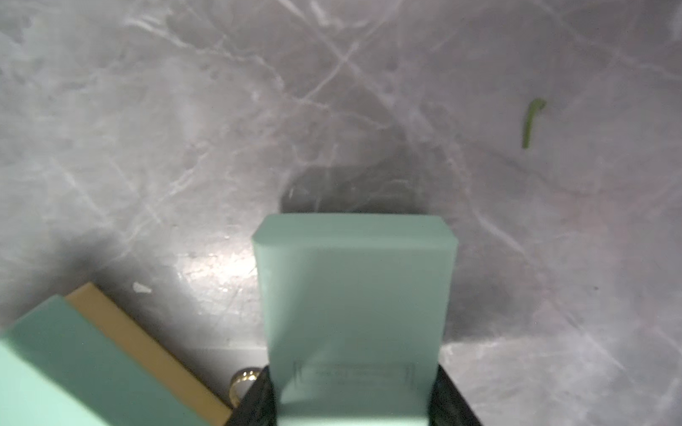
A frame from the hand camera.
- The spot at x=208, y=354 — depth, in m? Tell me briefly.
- Measured from the camera, the spot at x=208, y=354 is 0.108 m away.
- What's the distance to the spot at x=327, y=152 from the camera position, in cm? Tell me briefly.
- From the viewpoint of this photo, the spot at x=327, y=152 is 8.4 cm away.
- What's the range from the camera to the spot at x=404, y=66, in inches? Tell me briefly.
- The spot at x=404, y=66 appears at a camera distance of 3.0 in.
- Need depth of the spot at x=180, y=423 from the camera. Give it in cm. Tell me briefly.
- In camera coordinates, the spot at x=180, y=423 has a depth of 9.5 cm.
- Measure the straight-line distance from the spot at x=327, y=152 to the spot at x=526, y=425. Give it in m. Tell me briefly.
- Measured in 3D, the distance from the spot at x=327, y=152 to the spot at x=526, y=425 is 0.136 m.
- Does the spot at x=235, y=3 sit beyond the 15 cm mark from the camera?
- no
